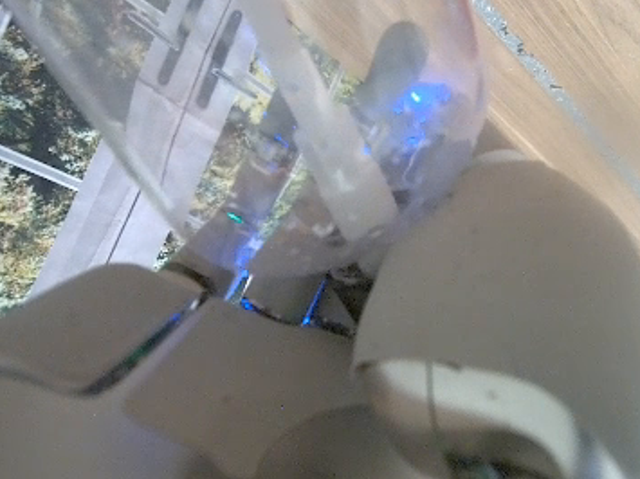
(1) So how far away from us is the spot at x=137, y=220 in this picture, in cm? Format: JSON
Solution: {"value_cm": 51.8}
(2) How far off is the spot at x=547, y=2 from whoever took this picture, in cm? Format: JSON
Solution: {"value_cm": 30.8}
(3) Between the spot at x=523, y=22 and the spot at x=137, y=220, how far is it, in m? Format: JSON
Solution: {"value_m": 0.462}
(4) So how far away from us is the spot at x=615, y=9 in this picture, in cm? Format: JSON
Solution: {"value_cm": 27.9}
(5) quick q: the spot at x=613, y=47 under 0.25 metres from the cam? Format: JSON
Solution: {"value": false}
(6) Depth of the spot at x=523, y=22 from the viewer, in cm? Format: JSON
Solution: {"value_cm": 33.8}
